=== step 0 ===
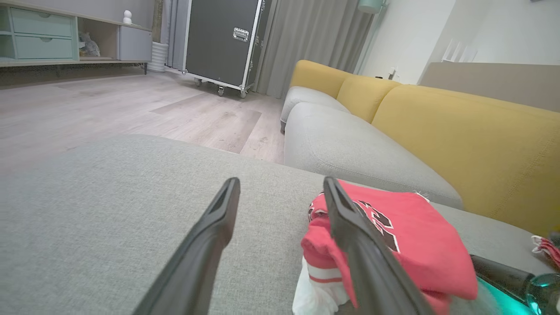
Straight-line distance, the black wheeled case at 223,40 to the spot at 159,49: 0.96 metres.
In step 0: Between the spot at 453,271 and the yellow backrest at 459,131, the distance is 0.89 metres.
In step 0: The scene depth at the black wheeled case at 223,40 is 2.24 metres.
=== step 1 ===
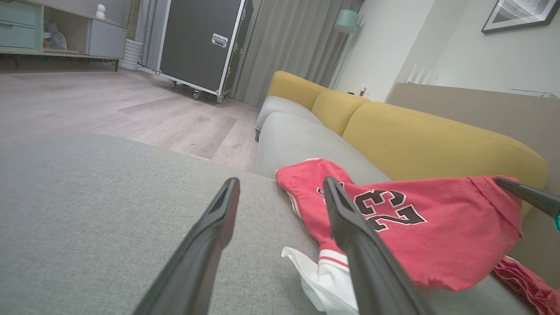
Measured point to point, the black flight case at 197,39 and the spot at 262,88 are 1.40 metres apart.
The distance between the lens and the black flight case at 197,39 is 2.20 metres.
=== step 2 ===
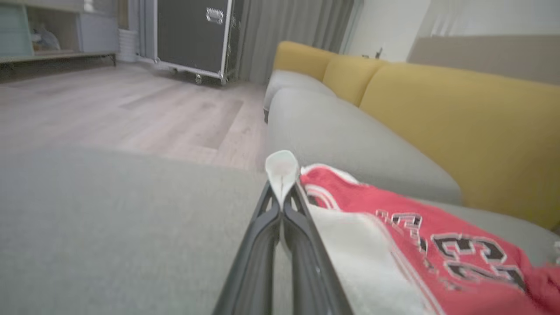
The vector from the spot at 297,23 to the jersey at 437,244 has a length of 3.49 metres.
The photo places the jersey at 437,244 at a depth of 0.26 metres.
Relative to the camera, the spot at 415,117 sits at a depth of 0.96 metres.
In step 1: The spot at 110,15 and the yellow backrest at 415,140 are 3.25 metres apart.
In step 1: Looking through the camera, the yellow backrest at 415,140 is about 0.95 metres away.
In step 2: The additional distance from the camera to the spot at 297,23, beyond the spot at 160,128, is 1.79 metres.
